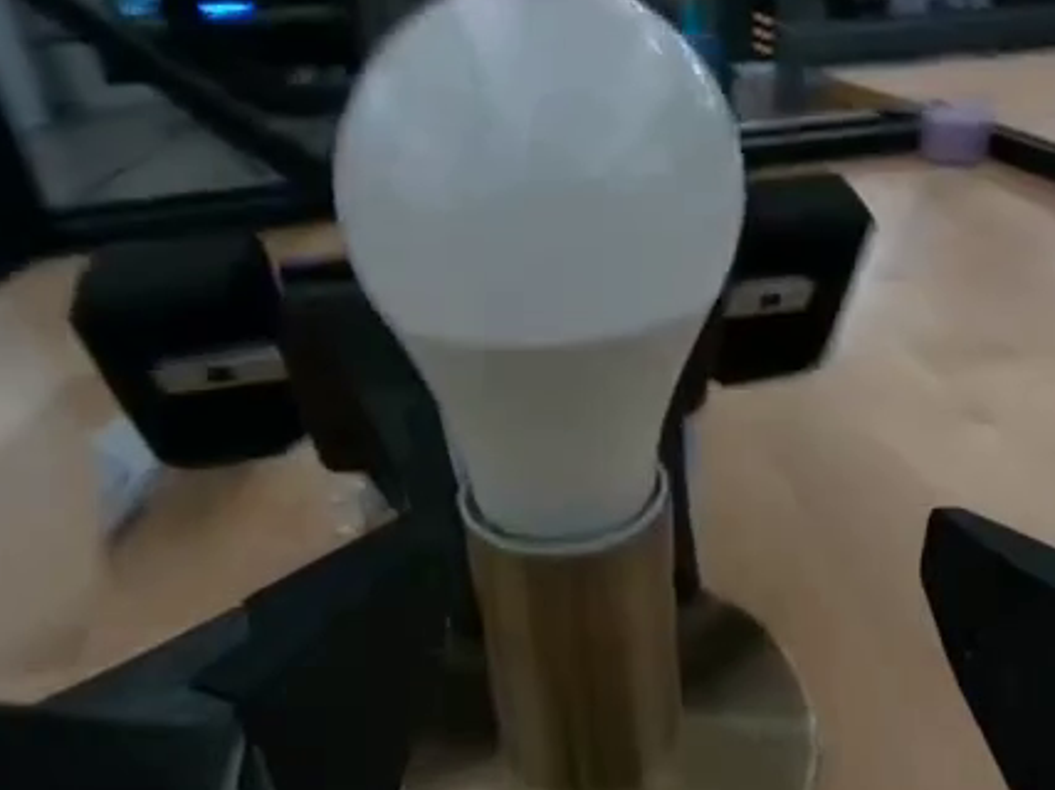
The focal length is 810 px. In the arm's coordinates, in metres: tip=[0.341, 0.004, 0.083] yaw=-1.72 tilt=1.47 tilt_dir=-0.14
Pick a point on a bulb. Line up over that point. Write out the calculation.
Bulb: pixel (542, 277)
Where the gripper would land: below the image
Gap right in the image ≈ -0.016 m
Gap up in the image ≈ 0.006 m
Image right, in the arm's axes = (cos(yaw), sin(yaw)) = (cos(-1.72), sin(-1.72)) = (-0.149, -0.989)
Image up, in the arm's axes = (-sin(yaw), cos(yaw)) = (0.989, -0.149)
Move = gap right * image right + gap up * image up = -0.016 * (-0.149, -0.989) + 0.006 * (0.989, -0.149) = (0.008, 0.015) m
New position = tip + move = (0.341, 0.004) + (0.008, 0.015) = (0.349, 0.019) m
Length of the move = sqrt(0.008^2 + 0.015^2) = 0.017 m
Already lined up (within 0.02 m)? 0.017 < 0.02, so yes
